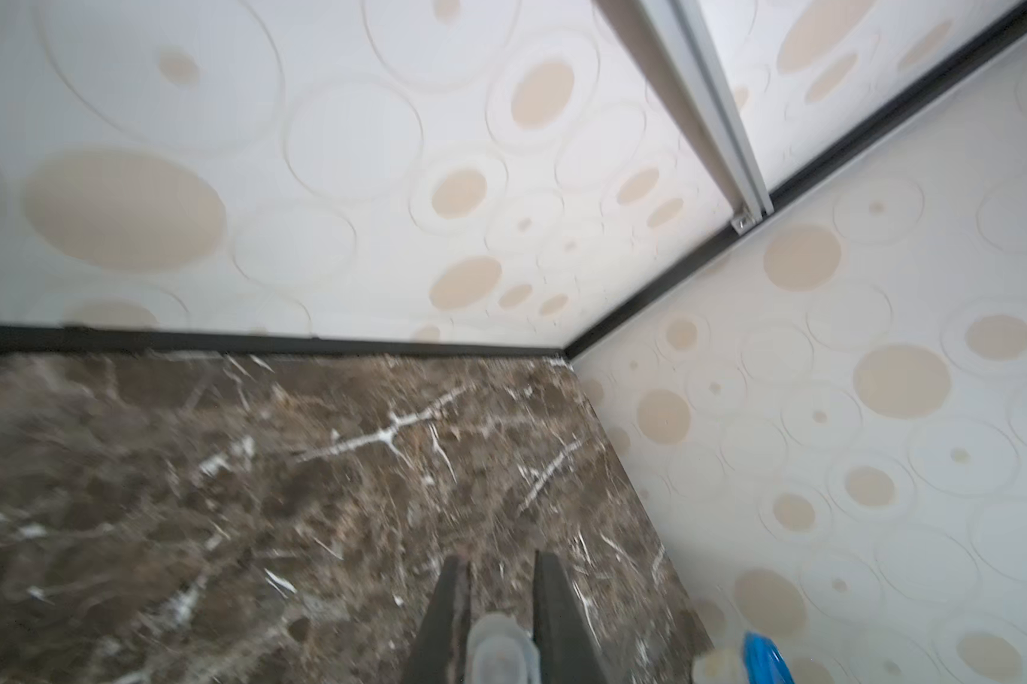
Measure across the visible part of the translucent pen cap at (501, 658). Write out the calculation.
Actual size ≈ 1.2 cm
Endpoints: (466, 658), (539, 658)
Size in pixels = 539 − 466 = 73 px
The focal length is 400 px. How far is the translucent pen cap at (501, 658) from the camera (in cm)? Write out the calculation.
Distance = focal length × actual size / size in pixels = 400 × 1.2 / 73 = 6.6 cm
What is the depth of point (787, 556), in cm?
68.2
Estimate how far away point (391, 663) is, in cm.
33.3
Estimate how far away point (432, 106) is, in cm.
30.6
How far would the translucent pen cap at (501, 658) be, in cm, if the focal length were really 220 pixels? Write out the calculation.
Distance = focal length × actual size / size in pixels = 220 × 1.2 / 73 = 3.6 cm
